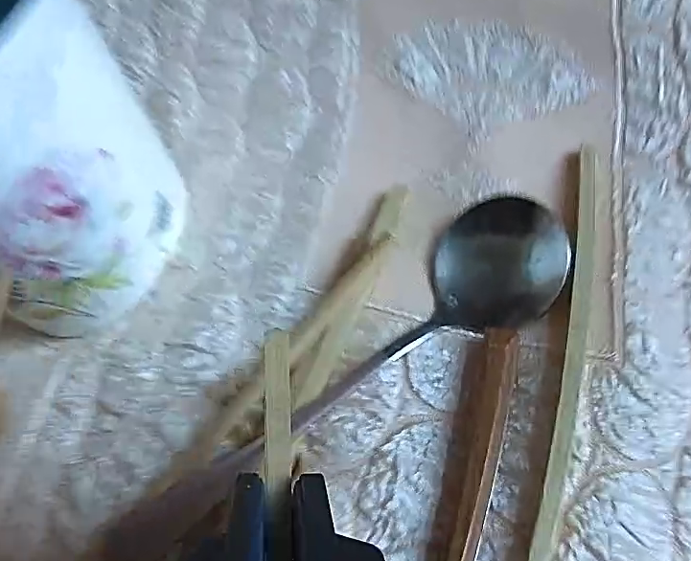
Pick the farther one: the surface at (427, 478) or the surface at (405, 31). When the surface at (427, 478) and the surface at (405, 31) are compared by camera distance, the farther is the surface at (405, 31).
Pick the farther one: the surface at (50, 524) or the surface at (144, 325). When the surface at (50, 524) and the surface at (144, 325) are compared by camera distance, the farther is the surface at (144, 325).
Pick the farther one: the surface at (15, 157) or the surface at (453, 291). When the surface at (15, 157) and the surface at (453, 291) are compared by camera distance, the farther is the surface at (453, 291).
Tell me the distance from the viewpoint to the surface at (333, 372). The distance from the camera to the surface at (333, 372) comes out to 168 millimeters.
